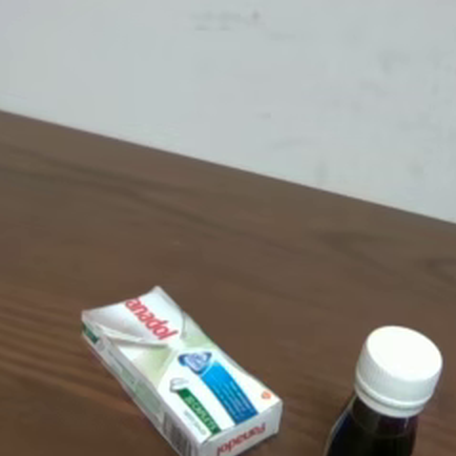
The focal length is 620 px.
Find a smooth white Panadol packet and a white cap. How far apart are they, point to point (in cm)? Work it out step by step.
Smooth white Panadol packet: at (210, 407), depth ≈ 29.5 cm
White cap: at (401, 357), depth ≈ 22.2 cm
Gap across the image ≈ 8.6 cm
Depth gap = 29.5 - 22.2 = 7.3 cm
Distance = √(gap across the image² + depth gap²) = √(8.6² + 7.3²) = 11.3 cm
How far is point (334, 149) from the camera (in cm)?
59.3
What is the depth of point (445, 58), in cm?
53.5
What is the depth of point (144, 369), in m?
0.313
